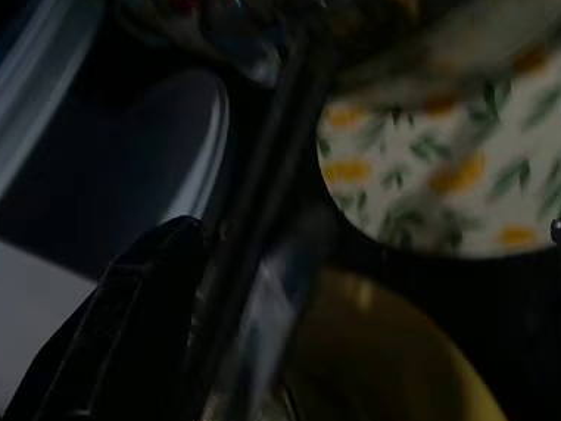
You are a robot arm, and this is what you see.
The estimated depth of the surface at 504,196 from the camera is 6.6 in.
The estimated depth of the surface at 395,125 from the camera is 8.9 in.
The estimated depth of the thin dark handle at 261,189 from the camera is 4.7 in.
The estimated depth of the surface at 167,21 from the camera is 15.4 in.
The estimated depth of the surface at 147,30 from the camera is 16.3 in.
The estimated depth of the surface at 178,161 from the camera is 13.2 in.
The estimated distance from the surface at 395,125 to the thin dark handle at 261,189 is 4.8 in.
